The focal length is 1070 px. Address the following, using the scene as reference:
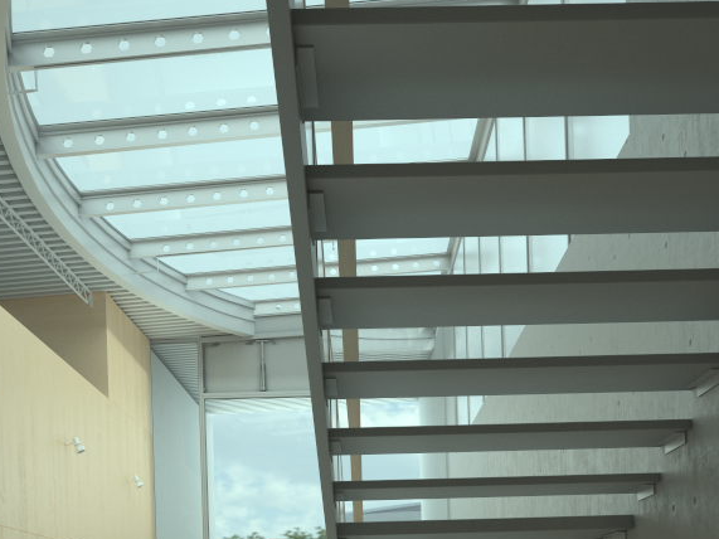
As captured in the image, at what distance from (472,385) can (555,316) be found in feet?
1.64

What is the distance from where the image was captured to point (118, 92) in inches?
425

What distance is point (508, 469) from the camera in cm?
997

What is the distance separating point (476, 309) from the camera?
388cm

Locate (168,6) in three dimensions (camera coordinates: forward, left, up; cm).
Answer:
(954, 149, 194)

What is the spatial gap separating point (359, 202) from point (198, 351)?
48.0 ft

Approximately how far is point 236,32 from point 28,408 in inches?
160

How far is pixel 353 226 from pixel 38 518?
27.5ft

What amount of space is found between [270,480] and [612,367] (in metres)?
13.6

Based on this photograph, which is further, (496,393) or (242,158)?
(242,158)

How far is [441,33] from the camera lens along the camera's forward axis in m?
2.85

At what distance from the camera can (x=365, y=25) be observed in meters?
2.81

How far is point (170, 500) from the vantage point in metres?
17.0

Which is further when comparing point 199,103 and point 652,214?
point 199,103

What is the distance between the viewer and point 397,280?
143 inches

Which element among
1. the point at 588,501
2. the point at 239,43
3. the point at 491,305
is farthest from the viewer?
the point at 239,43

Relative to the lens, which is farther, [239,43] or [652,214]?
[239,43]

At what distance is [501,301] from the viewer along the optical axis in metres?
3.80

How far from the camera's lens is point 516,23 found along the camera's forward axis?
2815mm

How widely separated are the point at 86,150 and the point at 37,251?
5.99 ft

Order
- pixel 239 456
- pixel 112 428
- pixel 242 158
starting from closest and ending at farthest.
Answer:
pixel 242 158 < pixel 112 428 < pixel 239 456

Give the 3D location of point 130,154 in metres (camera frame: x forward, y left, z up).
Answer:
(12.11, 2.37, 1.11)

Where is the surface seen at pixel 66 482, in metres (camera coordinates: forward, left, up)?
(11.99, 3.30, -2.30)
